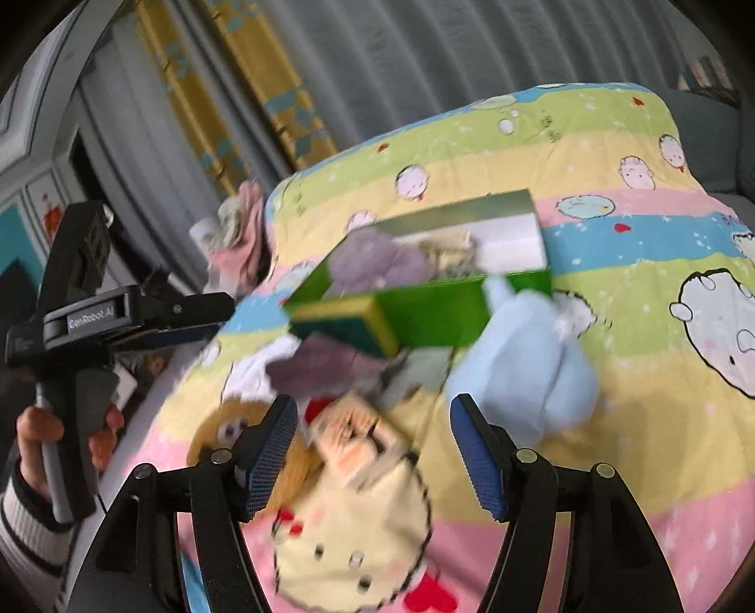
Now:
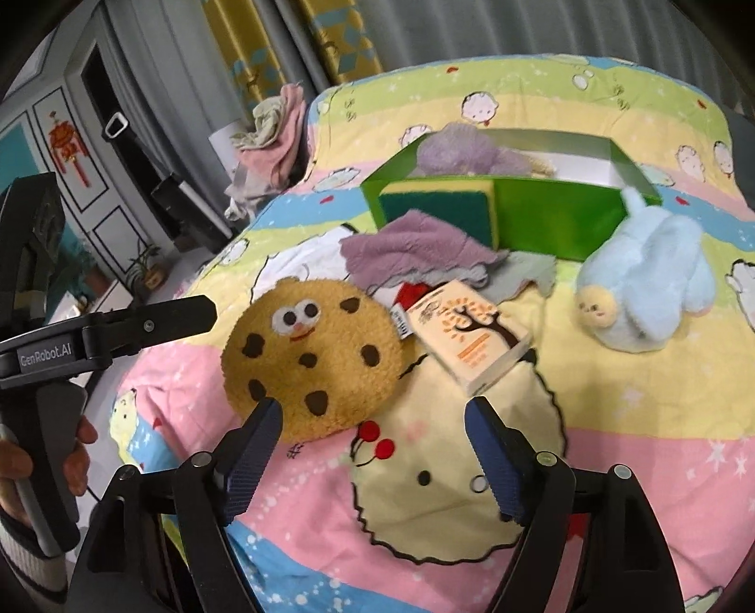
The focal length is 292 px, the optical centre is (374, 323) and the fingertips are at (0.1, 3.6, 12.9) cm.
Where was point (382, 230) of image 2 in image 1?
[297, 350]
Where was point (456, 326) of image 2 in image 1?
[341, 437]
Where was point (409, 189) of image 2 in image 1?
[310, 315]
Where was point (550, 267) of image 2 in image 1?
[443, 362]
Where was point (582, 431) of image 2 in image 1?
[446, 523]
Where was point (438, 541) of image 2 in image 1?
[324, 596]
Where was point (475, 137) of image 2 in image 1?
[374, 242]
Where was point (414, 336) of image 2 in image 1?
[314, 445]
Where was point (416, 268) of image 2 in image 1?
[320, 383]
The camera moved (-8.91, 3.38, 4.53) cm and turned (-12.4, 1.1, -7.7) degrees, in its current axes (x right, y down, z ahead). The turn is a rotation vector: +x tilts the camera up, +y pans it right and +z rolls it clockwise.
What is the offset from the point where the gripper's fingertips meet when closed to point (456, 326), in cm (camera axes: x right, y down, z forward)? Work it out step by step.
Same point in image 1: (341, 437)
Lens distortion: small
Corrected for the turn = (341, 437) rotated by (12.4, -1.1, 7.7) degrees = (327, 364)
Shift in x = 327 - 456 = -129 px
Pixels from centre = 327 - 374 = -47 px
Depth = (focal length × move right - pixels from centre × move ahead) / shift = (292 × (-8.91) - (-47) × 4.53) / (-129) = (-2601.72 - (-212.91)) / (-129) = -2388.81 / (-129) = 18.5 cm
Right of the camera = (x - centre x) × depth / focal length = (456 - 374) × 18.5 / 292 = 5.2 cm
Down from the camera = (y - centre y) × depth / focal length = (326 - 323) × 18.5 / 292 = 0.2 cm
Offset = (right, down, depth) - fingertips = (5.2, 0.2, 18.5) - (0.1, 3.6, 12.9) = (5.1, -3.4, 5.6) cm
Would the fingertips close on that exact spot? no
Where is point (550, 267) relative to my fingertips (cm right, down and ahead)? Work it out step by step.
Same point in image 1: (443, 362)
Lens distortion: too large to triangulate
Depth ≈ 20.2 cm
Right of the camera ≈ 14.2 cm
Down from the camera ≈ -4.5 cm
Offset = (right, down, depth) - fingertips = (14.2, -4.5, 20.2) - (0.1, 3.6, 12.9) = (14.1, -8.1, 7.3) cm
Would the fingertips close on that exact spot? no
